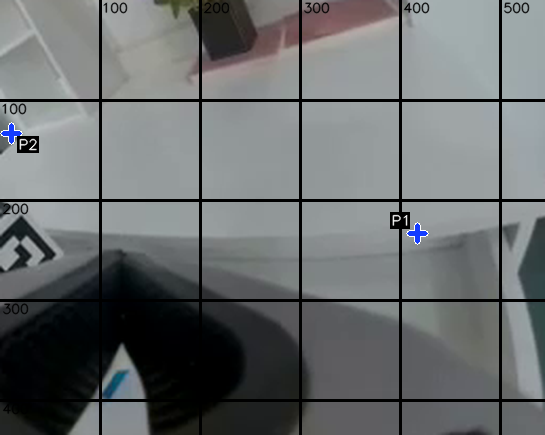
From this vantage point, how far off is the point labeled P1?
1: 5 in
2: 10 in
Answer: 2
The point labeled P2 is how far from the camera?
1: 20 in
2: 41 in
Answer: 2
